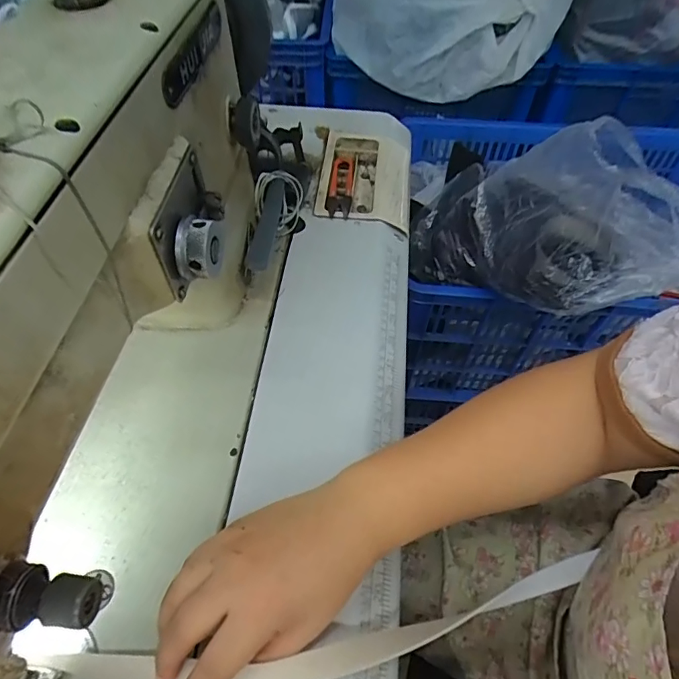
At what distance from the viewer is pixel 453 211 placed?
0.651 metres

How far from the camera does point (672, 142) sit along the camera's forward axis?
886mm

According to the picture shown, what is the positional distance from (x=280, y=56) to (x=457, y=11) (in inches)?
17.51

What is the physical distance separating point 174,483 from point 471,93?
1.209 m

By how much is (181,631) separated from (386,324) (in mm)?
280

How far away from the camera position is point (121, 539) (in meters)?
0.320

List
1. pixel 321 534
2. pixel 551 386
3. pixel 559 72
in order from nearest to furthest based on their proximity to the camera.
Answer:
pixel 321 534
pixel 551 386
pixel 559 72

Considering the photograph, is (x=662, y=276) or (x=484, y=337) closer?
(x=662, y=276)

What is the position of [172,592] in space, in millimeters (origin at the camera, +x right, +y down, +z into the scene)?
(-92, 140, 265)

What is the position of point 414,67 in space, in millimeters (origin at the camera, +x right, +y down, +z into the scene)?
(181, -653, 1151)

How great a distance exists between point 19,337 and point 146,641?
21.2 cm

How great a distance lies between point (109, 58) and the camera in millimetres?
234

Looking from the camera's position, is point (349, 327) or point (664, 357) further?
point (349, 327)

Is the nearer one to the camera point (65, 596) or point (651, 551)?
point (65, 596)

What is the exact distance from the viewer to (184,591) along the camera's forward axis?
0.856 ft

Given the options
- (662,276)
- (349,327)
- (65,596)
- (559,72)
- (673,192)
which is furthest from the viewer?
(559,72)

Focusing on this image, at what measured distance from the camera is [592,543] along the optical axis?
43.9 centimetres

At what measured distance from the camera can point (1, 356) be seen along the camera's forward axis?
16.7cm

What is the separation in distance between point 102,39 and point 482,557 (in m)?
0.484

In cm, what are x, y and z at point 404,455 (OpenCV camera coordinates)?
(4.1, 7.3, 30.3)

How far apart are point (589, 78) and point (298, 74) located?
778 mm

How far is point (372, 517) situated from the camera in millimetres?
279

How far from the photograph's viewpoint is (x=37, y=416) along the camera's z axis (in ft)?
0.669
